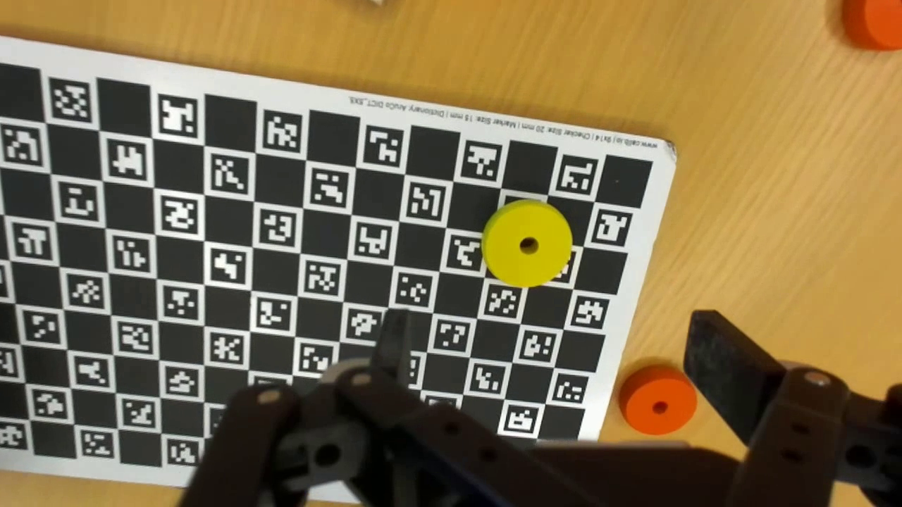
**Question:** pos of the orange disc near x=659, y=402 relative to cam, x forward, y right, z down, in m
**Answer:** (0.259, 0.103, 0.073)

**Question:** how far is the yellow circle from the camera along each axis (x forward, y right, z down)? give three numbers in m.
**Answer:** (0.208, 0.030, -0.008)

